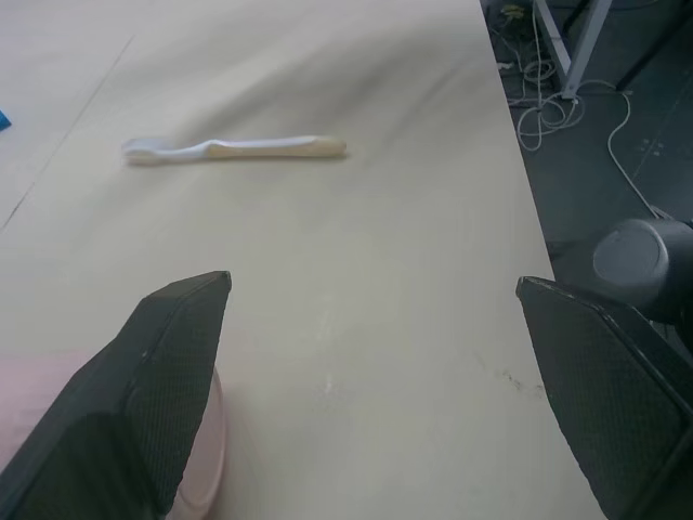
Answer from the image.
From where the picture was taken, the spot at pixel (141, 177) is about 35.3 cm away.
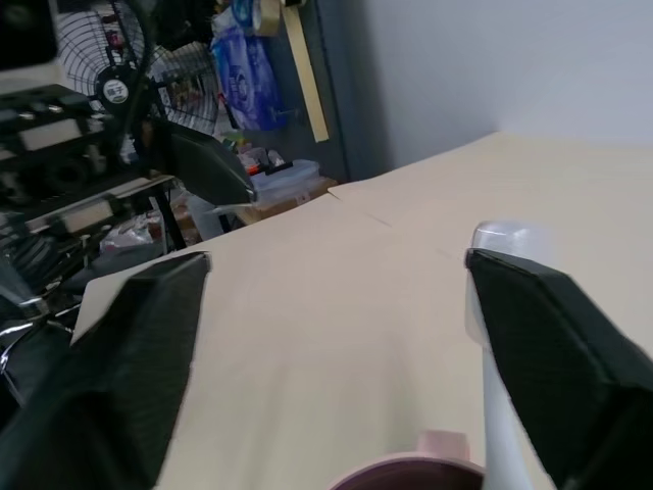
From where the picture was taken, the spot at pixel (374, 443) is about 23.9 cm away.
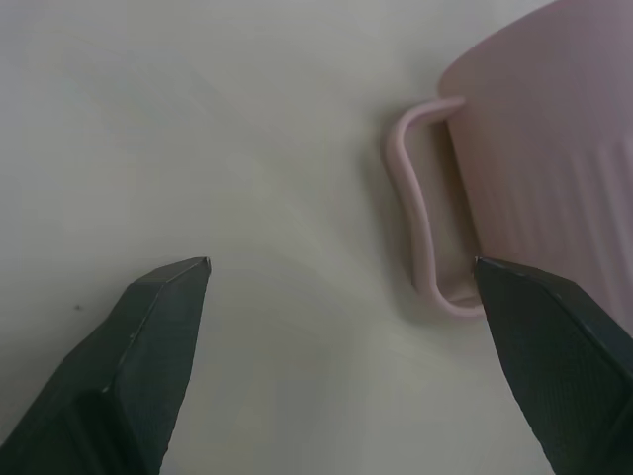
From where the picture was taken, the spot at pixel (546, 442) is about 7.0 cm away.
